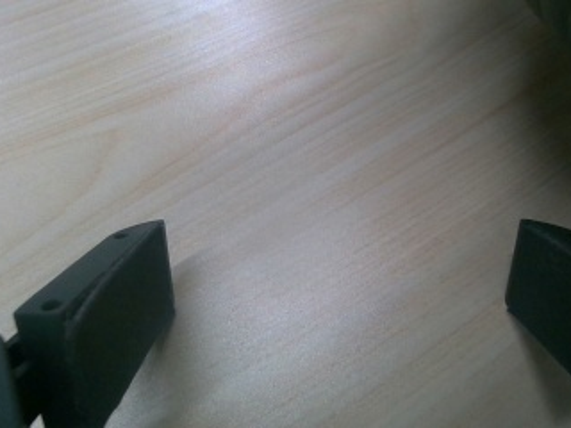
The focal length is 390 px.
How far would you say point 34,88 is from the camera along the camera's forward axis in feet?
0.517

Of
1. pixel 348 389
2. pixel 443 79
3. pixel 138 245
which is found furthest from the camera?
pixel 443 79

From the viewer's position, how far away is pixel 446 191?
0.134 m

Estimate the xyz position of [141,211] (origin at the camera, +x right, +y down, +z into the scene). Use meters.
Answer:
(-0.049, -0.001, 0.135)

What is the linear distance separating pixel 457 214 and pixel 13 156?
161 millimetres

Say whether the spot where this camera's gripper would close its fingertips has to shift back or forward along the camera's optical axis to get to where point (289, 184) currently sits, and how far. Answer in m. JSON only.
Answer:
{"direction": "forward", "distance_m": 0.024}

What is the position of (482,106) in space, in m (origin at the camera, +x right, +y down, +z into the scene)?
(0.078, -0.043, 0.149)

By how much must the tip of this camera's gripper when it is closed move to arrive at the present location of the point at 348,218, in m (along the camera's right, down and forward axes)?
(0.007, -0.006, 0.018)

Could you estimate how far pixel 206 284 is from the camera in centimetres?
12.4

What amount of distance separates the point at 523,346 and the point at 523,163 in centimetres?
6.6

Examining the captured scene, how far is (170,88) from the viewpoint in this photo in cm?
15.6

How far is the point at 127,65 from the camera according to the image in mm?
161

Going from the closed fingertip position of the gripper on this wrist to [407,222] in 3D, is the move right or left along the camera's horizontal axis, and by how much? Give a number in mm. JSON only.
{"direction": "right", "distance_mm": 27}

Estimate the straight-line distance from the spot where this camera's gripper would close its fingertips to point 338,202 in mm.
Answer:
24

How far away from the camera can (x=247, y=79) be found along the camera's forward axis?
0.513 ft

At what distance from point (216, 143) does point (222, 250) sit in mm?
42

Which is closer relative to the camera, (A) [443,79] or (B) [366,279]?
(B) [366,279]

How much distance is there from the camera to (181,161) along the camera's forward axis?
0.466ft

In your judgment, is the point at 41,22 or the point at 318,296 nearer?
the point at 318,296

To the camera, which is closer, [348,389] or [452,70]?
[348,389]

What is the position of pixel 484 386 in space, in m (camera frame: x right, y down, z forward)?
(0.058, 0.050, 0.109)

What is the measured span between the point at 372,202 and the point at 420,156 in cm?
2.7

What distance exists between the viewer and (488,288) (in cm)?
12.0

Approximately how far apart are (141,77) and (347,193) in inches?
3.77

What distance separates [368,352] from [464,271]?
4.1 cm

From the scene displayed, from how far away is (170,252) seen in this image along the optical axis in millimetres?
128

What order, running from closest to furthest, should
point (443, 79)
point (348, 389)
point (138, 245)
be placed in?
point (138, 245) → point (348, 389) → point (443, 79)
